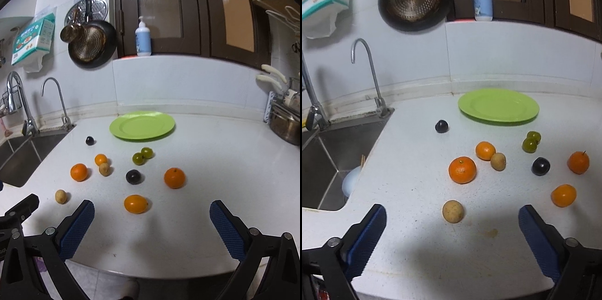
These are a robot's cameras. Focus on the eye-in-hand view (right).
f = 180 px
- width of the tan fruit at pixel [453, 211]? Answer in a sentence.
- To grasp the tan fruit at pixel [453, 211], the gripper must open about 0.03 metres.
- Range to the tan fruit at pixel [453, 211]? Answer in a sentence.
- The range from the camera to the tan fruit at pixel [453, 211] is 0.20 metres.
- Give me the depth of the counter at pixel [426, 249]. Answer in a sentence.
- The picture puts the counter at pixel [426, 249] at a depth of 0.19 metres.
